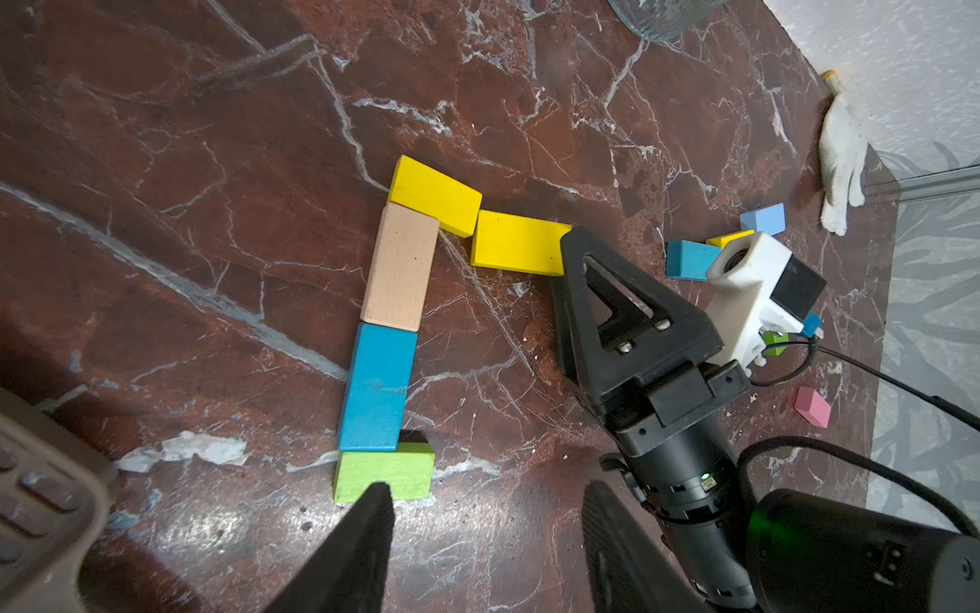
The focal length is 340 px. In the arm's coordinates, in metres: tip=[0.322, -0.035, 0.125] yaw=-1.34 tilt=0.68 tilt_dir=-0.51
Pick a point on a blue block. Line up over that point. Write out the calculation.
Blue block: at (379, 375)
Spot straight below the gripper: (398, 408)
Offset right in the picture ≈ -0.009 m
Offset up in the picture ≈ 0.018 m
Picture right, in the arm's axes = (cos(yaw), sin(yaw)) = (cos(-1.34), sin(-1.34)) = (0.229, -0.973)
Picture up, in the arm's axes = (-sin(yaw), cos(yaw)) = (0.973, 0.229)
Move = offset right × picture right + offset up × picture up = -0.009 × (0.229, -0.973) + 0.018 × (0.973, 0.229) = (0.015, 0.013) m
Target = tip + move = (0.322, -0.035) + (0.015, 0.013) = (0.337, -0.022) m
Length of the move = √(0.015² + 0.013²) = 0.01985 m
Already lined up (within 0.02 m)? 0.01985 < 0.02, so yes
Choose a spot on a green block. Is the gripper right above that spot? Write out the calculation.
Green block: at (403, 467)
Spot straight below the gripper: (398, 408)
Offset right in the picture ≈ 0.004 m
Offset up in the picture ≈ -0.031 m
Picture right, in the arm's axes = (cos(yaw), sin(yaw)) = (cos(-1.34), sin(-1.34)) = (0.229, -0.973)
Picture up, in the arm's axes = (-sin(yaw), cos(yaw)) = (0.973, 0.229)
Move = offset right × picture right + offset up × picture up = 0.004 × (0.229, -0.973) + (-0.031) × (0.973, 0.229) = (-0.029, -0.011) m
Target = tip + move = (0.322, -0.035) + (-0.029, -0.011) = (0.293, -0.046) m
Length of the move = √((-0.029)² + (-0.011)²) = 0.031 m
Lined up (within 0.02 m)? 0.031 ≥ 0.02, so no
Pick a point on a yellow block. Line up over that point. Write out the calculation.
Yellow block: at (423, 190)
Spot straight below the gripper: (398, 408)
Offset right in the picture ≈ 0.014 m
Offset up in the picture ≈ 0.111 m
Picture right, in the arm's axes = (cos(yaw), sin(yaw)) = (cos(-1.34), sin(-1.34)) = (0.229, -0.973)
Picture up, in the arm's axes = (-sin(yaw), cos(yaw)) = (0.973, 0.229)
Move = offset right × picture right + offset up × picture up = 0.014 × (0.229, -0.973) + 0.111 × (0.973, 0.229) = (0.111, 0.012) m
Target = tip + move = (0.322, -0.035) + (0.111, 0.012) = (0.433, -0.023) m
Length of the move = √(0.111² + 0.012²) = 0.112 m
Already lined up (within 0.02 m)? 0.112 ≥ 0.02, so no
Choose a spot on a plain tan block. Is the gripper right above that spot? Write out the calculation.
Plain tan block: at (410, 231)
Spot straight below the gripper: (398, 408)
Offset right in the picture ≈ 0.005 m
Offset up in the picture ≈ 0.088 m
Picture right, in the arm's axes = (cos(yaw), sin(yaw)) = (cos(-1.34), sin(-1.34)) = (0.229, -0.973)
Picture up, in the arm's axes = (-sin(yaw), cos(yaw)) = (0.973, 0.229)
Move = offset right × picture right + offset up × picture up = 0.005 × (0.229, -0.973) + 0.088 × (0.973, 0.229) = (0.087, 0.015) m
Target = tip + move = (0.322, -0.035) + (0.087, 0.015) = (0.409, -0.020) m
Length of the move = √(0.087² + 0.015²) = 0.088 m
Lined up (within 0.02 m)? 0.088 ≥ 0.02, so no
